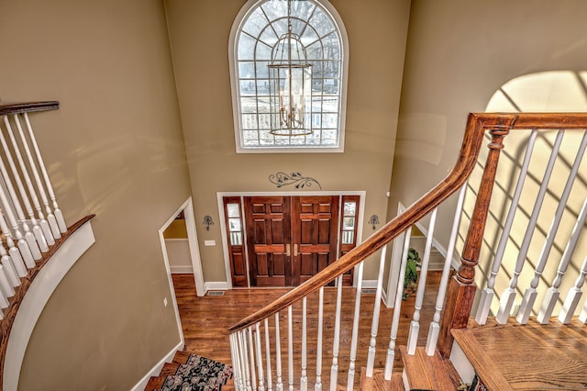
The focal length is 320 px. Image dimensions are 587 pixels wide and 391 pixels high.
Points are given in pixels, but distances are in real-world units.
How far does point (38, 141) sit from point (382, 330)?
4.63 m

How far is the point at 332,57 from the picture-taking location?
467cm

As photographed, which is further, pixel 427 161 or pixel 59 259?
pixel 427 161

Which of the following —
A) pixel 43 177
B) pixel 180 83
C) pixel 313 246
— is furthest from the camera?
pixel 313 246

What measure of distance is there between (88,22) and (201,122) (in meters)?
2.16

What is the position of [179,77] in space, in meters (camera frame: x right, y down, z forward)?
(-1.66, -1.71, 4.61)

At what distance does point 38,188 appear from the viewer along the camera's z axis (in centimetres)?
216

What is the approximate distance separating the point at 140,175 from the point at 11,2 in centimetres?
188

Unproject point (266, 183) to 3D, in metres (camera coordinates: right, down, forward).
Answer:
(-0.45, -0.20, 5.25)

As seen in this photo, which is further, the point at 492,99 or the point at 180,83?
the point at 180,83

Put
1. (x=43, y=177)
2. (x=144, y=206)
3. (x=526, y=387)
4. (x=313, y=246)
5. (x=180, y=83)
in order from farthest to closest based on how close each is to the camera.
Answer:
(x=313, y=246), (x=180, y=83), (x=144, y=206), (x=43, y=177), (x=526, y=387)

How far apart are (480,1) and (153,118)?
3635mm

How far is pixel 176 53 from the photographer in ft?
14.7

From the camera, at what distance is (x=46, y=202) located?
221cm

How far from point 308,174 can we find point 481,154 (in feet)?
9.13

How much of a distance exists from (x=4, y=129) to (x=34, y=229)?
2.13 ft

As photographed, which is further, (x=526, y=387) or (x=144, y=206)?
(x=144, y=206)

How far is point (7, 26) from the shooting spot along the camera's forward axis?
2000 mm

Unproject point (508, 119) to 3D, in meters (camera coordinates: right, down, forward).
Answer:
(0.70, -0.25, 1.03)

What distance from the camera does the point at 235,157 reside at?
5.05 meters

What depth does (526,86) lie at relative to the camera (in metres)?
2.28

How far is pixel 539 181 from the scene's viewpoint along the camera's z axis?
2.13 metres

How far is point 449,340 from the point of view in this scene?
132 cm
